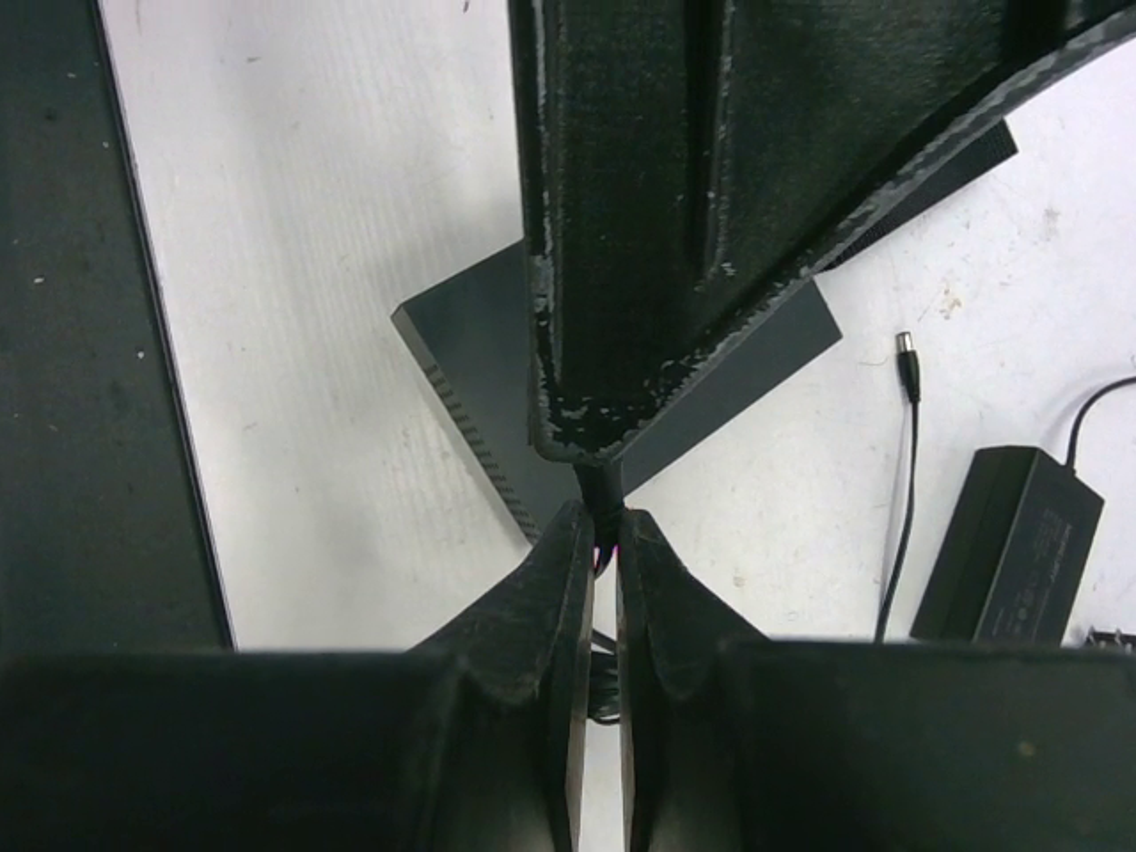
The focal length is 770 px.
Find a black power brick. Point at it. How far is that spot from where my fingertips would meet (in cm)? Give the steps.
Where the fingertips would meet: at (603, 519), depth ≈ 14.9 cm
Black power brick: at (1009, 568), depth ≈ 35.1 cm
Ahead = object depth - fingertip depth = 35.1 - 14.9 = 20.2 cm
Right of the fingertips ≈ 18.2 cm
Down from the fingertips ≈ 4.8 cm
Distance = √(ahead² + right² + down²) = √(20.2² + 18.2² + 4.8²) = 27.6 cm
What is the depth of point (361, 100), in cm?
27.7
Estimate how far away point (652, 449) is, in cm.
29.1
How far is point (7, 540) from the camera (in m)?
0.226
